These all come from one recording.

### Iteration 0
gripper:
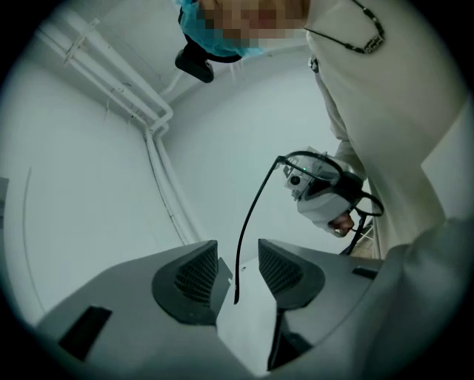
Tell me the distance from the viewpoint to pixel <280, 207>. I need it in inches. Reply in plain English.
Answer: Pixel <280, 207> appears at a camera distance of 42.2 inches.
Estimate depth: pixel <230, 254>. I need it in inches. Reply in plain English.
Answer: The scene depth at pixel <230, 254> is 42.8 inches.
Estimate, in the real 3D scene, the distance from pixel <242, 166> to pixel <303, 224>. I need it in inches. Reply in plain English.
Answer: A straight line from pixel <242, 166> to pixel <303, 224> would be 34.7 inches long.
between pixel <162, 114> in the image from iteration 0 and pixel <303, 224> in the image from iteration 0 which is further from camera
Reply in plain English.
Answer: Between pixel <162, 114> in the image from iteration 0 and pixel <303, 224> in the image from iteration 0, the more distant from the lens is pixel <162, 114> in the image from iteration 0.
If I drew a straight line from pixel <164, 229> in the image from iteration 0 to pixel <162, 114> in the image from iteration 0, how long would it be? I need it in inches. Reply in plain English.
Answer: Measured in 3D, the distance from pixel <164, 229> in the image from iteration 0 to pixel <162, 114> in the image from iteration 0 is 62.2 inches.

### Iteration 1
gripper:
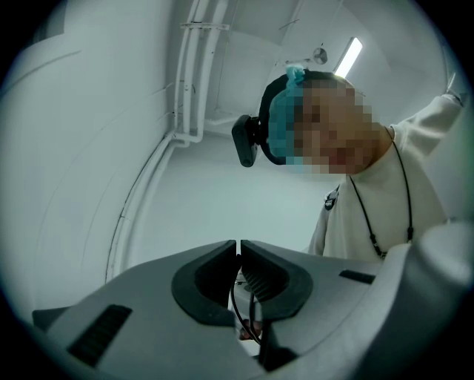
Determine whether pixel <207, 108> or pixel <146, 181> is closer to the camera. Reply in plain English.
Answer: For pixel <207, 108> versus pixel <146, 181>, closer to the camera is pixel <146, 181>.
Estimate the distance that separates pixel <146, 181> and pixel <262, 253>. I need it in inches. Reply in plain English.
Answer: The real-world distance between pixel <146, 181> and pixel <262, 253> is approximately 51.0 inches.
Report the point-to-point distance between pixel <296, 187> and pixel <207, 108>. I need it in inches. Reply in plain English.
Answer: The straight-line distance between pixel <296, 187> and pixel <207, 108> is 86.4 inches.

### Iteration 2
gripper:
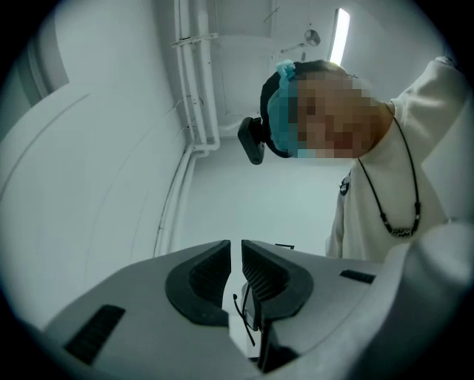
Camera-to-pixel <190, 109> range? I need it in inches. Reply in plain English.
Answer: Pixel <190, 109> appears at a camera distance of 48.2 inches.
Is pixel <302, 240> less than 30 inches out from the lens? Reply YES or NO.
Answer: NO
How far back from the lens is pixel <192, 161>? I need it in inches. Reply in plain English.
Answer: From the viewpoint of this photo, pixel <192, 161> is 63.5 inches away.
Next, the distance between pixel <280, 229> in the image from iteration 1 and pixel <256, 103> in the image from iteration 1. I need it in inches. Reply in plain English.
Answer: Straight-line distance, pixel <280, 229> in the image from iteration 1 to pixel <256, 103> in the image from iteration 1: 84.4 inches.
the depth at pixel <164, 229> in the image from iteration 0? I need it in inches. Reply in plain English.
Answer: The image puts pixel <164, 229> in the image from iteration 0 at a depth of 31.5 inches.
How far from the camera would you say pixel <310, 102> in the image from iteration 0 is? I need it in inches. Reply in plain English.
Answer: Along the camera's viewing axis, pixel <310, 102> in the image from iteration 0 is 47.0 inches out.
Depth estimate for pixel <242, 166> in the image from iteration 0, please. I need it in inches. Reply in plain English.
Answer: The estimated depth of pixel <242, 166> in the image from iteration 0 from the camera is 47.9 inches.
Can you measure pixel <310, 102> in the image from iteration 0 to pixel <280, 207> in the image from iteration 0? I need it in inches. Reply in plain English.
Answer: Measured in 3D, the distance from pixel <310, 102> in the image from iteration 0 to pixel <280, 207> in the image from iteration 0 is 60.3 inches.
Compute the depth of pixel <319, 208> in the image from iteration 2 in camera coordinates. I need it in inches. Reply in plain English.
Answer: In camera coordinates, pixel <319, 208> in the image from iteration 2 has a depth of 52.3 inches.
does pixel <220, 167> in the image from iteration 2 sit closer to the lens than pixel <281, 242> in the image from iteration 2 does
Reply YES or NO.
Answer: NO
